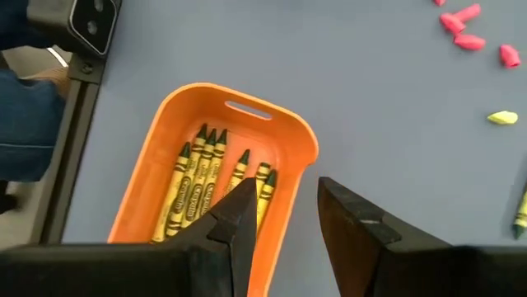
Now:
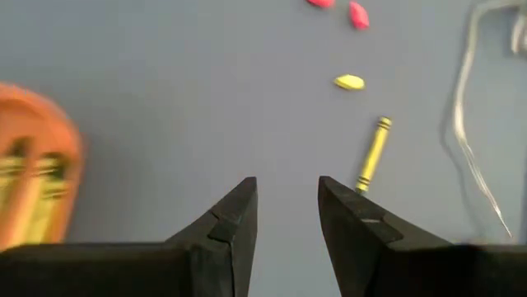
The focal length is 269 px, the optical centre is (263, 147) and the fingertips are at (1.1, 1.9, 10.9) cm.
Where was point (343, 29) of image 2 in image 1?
[493, 69]
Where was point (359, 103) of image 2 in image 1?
[513, 138]
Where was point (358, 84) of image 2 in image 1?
[513, 119]
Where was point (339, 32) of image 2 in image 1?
[489, 72]
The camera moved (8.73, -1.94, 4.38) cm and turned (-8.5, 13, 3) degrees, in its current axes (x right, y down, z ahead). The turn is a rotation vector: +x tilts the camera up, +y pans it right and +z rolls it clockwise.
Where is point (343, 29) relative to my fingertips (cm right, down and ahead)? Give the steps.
Same point in image 1: (493, 69)
Lens distortion: small
Corrected for the turn = (493, 69) rotated by (8.5, -13, -3) degrees = (407, 29)
Disparity in x = 407 - 343 = 64 px
Pixels from centre = 407 - 263 = 144 px
Depth = (focal length · move right - pixels from centre · move ahead) / disparity = (269 · 8.73 - 144 · 4.38) / 64 = (2348.37 - 630.72) / 64 = 1717.65 / 64 = 26.8 cm
Right of the camera = (x - centre x) · depth / focal length = (343 - 263) · 26.8 / 269 = 8.0 cm
Down from the camera = (y - centre y) · depth / focal length = (29 - 147) · 26.8 / 269 = -11.8 cm
Offset = (right, down, depth) - fingertips = (8.0, -11.8, 26.8) - (1.1, 1.9, 10.9) = (6.9, -13.7, 15.9) cm
Between the fingers? no
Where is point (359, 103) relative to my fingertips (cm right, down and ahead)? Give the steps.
Same point in image 1: (513, 138)
Lens distortion: small
Corrected for the turn = (513, 138) rotated by (8.5, -13, -3) degrees = (419, 92)
Disparity in x = 419 - 359 = 60 px
Pixels from centre = 419 - 263 = 156 px
Depth = (focal length · move right - pixels from centre · move ahead) / disparity = (269 · 8.73 - 156 · 4.38) / 60 = (2348.37 - 683.28) / 60 = 1665.09 / 60 = 27.8 cm
Right of the camera = (x - centre x) · depth / focal length = (359 - 263) · 27.8 / 269 = 9.9 cm
Down from the camera = (y - centre y) · depth / focal length = (103 - 147) · 27.8 / 269 = -4.5 cm
Offset = (right, down, depth) - fingertips = (9.9, -4.5, 27.8) - (1.1, 1.9, 10.9) = (8.8, -6.4, 16.9) cm
Between the fingers? no
